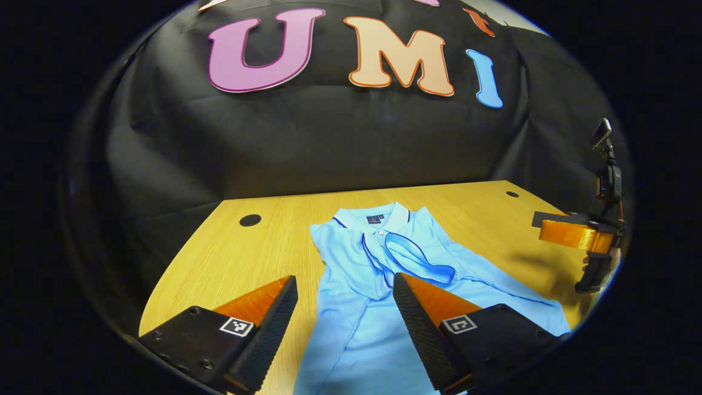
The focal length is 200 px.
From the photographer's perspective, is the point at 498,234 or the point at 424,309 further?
the point at 498,234

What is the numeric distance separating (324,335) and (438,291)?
5.47 inches

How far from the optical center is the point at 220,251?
0.286 meters

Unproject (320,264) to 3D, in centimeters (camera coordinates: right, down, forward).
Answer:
(-4.6, 11.6, 27.9)

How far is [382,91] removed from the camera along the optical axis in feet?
1.358

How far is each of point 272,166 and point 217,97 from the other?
0.267 meters

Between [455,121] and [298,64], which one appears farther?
[455,121]

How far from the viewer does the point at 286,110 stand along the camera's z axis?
1.313 ft

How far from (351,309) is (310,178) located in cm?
38.2

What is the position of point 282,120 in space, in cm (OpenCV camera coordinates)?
(-16.2, -21.1, 40.9)

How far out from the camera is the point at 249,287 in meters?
0.222

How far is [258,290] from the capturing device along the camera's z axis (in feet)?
0.351

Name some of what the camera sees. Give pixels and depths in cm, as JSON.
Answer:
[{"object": "light blue polo shirt", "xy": [356, 329], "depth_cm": 16.6}, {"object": "wooden table", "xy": [241, 262], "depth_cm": 26.7}]

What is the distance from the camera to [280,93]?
1.236 feet

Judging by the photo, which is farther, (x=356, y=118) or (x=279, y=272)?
(x=356, y=118)

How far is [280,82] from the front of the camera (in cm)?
36.0

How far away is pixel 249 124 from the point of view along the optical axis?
39.6cm

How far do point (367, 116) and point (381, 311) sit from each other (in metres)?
0.453
